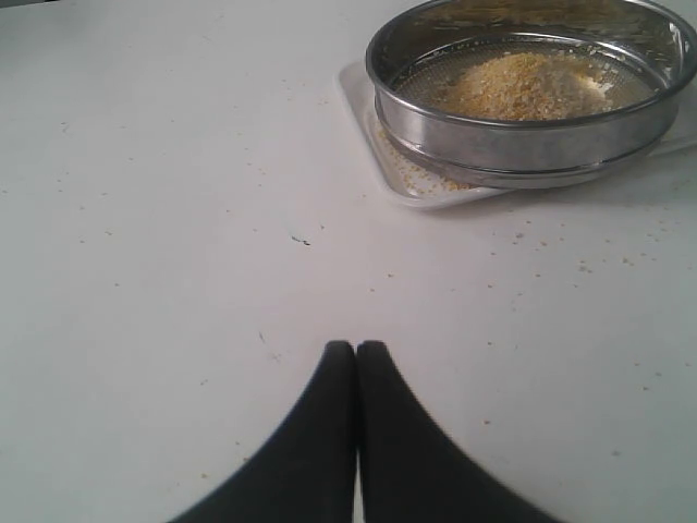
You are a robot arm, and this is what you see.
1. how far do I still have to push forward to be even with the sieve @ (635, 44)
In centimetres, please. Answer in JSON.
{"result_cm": 31}
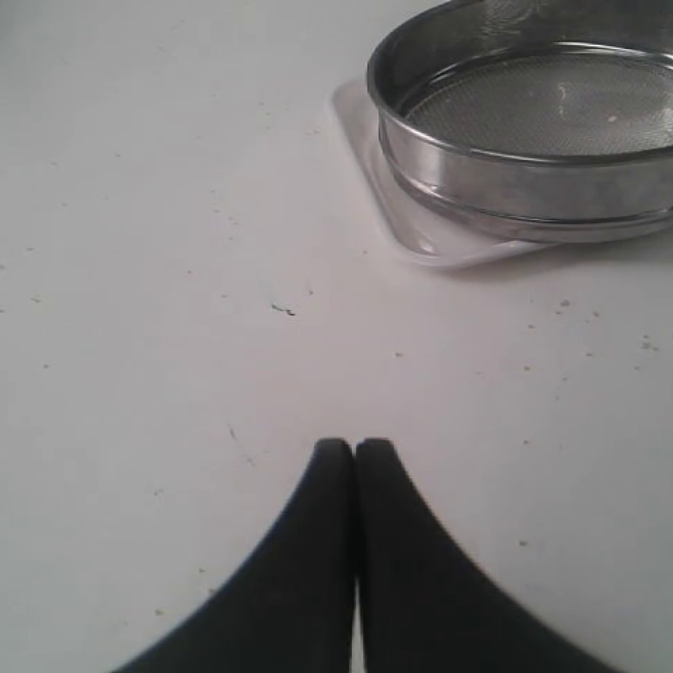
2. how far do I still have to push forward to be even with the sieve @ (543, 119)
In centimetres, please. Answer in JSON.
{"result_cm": 32}
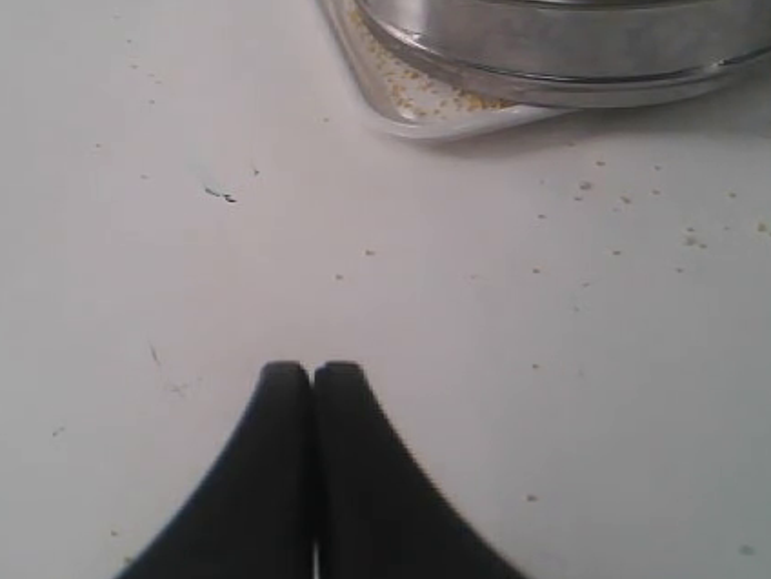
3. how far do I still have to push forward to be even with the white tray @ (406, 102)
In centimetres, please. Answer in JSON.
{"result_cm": 24}
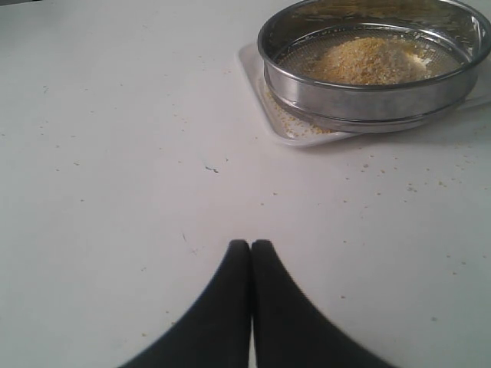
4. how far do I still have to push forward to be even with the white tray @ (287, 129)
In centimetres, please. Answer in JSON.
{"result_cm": 24}
